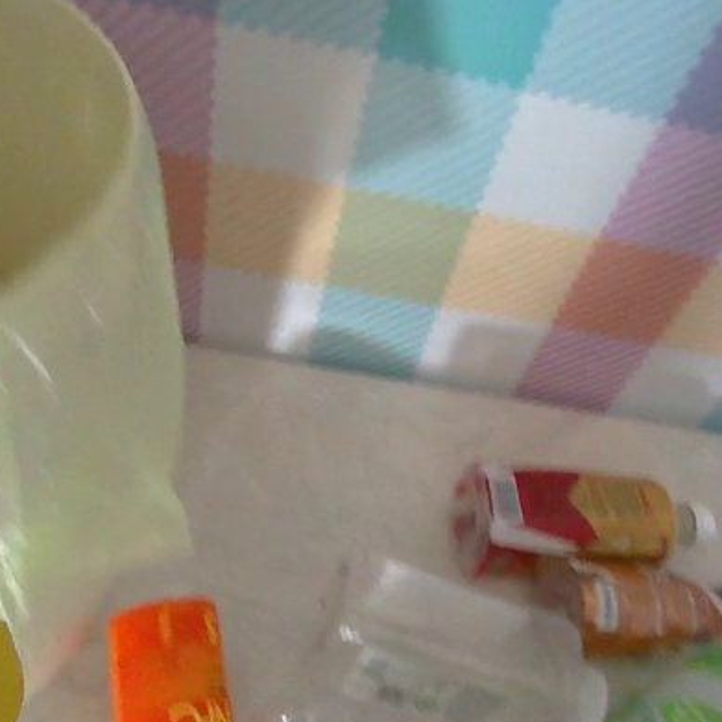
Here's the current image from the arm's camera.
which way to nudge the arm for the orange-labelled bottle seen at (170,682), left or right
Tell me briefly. Relative to my fingers, the orange-labelled bottle seen at (170,682) is on my left.
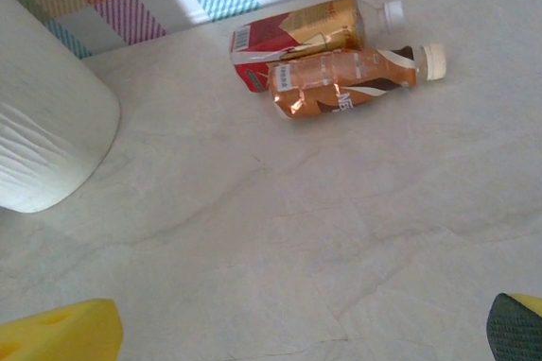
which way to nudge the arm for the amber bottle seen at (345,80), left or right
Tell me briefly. Relative to my fingers, the amber bottle seen at (345,80) is on my right.
